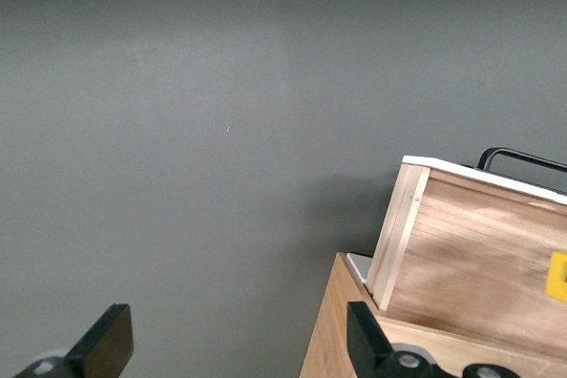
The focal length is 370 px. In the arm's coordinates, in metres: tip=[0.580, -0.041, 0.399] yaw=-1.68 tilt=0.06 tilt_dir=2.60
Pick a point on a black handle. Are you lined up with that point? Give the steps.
Black handle: pixel (487, 157)
Where the gripper would land: (264, 190)
Gap right in the picture ≈ 0.252 m
Gap up in the picture ≈ 0.056 m
Picture right, in the arm's axes = (cos(yaw), sin(yaw)) = (cos(-1.68), sin(-1.68)) = (-0.109, -0.994)
Picture up, in the arm's axes = (-sin(yaw), cos(yaw)) = (0.994, -0.109)
Move = gap right × picture right + gap up × picture up = 0.252 × (-0.109, -0.994) + 0.056 × (0.994, -0.109) = (0.028, -0.257) m
Goal = tip + move = (0.580, -0.041) + (0.028, -0.257) = (0.608, -0.298) m
Length of the move = √(0.028² + (-0.257)²) = 0.259 m
Lined up (within 0.02 m)? 0.259 ≥ 0.02, so no
